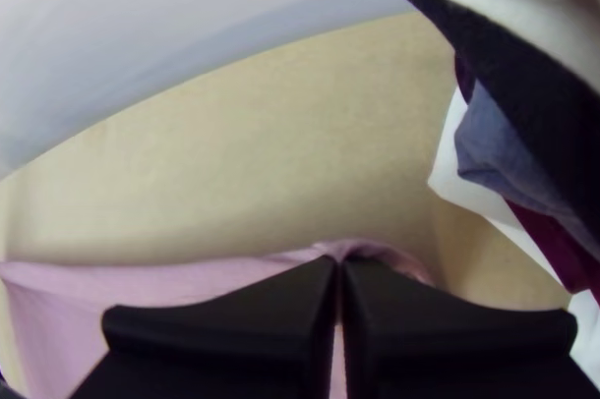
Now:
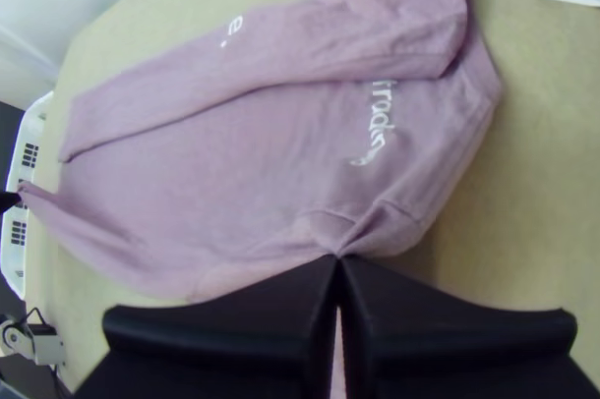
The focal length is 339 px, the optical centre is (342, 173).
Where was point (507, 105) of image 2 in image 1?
out of view
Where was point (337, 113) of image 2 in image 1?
out of view
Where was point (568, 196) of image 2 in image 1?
out of view
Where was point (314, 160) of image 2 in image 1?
out of view
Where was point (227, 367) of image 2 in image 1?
on the gripper
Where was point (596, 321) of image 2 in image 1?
out of view
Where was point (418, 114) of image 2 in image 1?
out of view
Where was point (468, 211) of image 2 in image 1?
out of view
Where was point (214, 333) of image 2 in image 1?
on the gripper
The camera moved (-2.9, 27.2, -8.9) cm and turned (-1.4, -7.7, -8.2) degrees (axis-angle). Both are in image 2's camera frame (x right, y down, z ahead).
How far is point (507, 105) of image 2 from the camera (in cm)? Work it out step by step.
In image 1: out of view, so can't triangulate
Depth ≈ 19.4 cm
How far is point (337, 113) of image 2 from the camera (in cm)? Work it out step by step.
In image 1: out of view, so can't triangulate
Depth ≈ 22.8 cm
